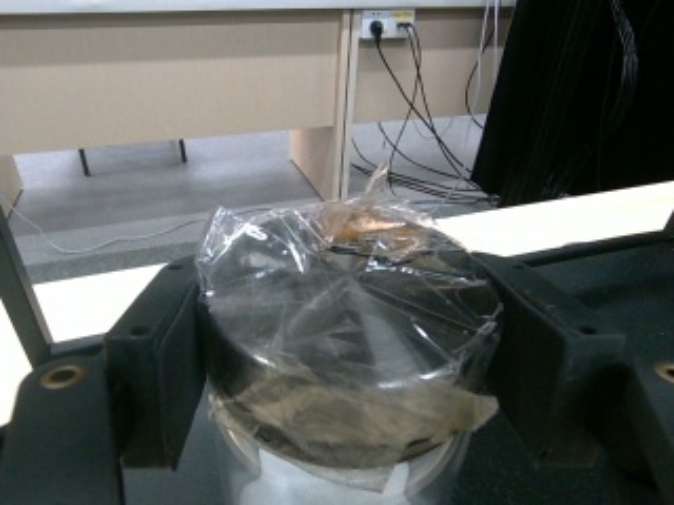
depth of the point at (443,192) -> The camera depth at the point at (443,192) is 1.86 m.
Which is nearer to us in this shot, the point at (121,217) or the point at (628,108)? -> Checking the point at (121,217) against the point at (628,108), the one with less depth is the point at (628,108).
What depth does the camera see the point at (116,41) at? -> The point at (116,41) has a depth from the camera of 1.19 m.
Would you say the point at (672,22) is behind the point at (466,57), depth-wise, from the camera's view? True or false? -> False.
